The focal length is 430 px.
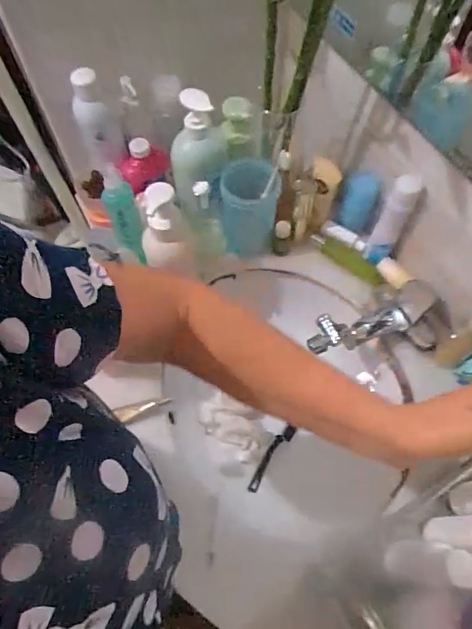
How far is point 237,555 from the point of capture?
0.518 m

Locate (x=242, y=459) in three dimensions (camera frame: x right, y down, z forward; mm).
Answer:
(10, 234, 695)

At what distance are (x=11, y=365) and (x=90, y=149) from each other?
52.5 centimetres

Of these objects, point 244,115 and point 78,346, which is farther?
point 244,115

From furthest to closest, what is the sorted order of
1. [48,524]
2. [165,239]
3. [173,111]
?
[173,111]
[165,239]
[48,524]

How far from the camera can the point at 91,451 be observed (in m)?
0.276

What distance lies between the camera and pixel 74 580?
253mm

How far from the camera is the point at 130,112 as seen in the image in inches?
26.67

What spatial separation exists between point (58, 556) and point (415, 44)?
743 millimetres

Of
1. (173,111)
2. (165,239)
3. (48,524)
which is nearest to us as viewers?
(48,524)

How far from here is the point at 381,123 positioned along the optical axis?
0.615 meters

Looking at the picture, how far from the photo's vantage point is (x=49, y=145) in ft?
3.028

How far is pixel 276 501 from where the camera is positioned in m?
0.649

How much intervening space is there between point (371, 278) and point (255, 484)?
378mm

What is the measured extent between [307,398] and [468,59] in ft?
2.757

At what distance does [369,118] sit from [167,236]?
1.119ft

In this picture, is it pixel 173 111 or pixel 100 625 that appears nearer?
pixel 100 625

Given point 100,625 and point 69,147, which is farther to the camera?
point 69,147

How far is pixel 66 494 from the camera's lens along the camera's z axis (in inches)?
9.80

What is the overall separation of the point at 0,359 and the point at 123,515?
0.126 metres

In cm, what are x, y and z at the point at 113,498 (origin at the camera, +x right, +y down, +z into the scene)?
(-7.7, 11.7, 27.3)

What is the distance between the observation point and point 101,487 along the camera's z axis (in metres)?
0.270

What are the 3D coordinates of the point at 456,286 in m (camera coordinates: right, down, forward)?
(0.294, -0.037, 0.576)
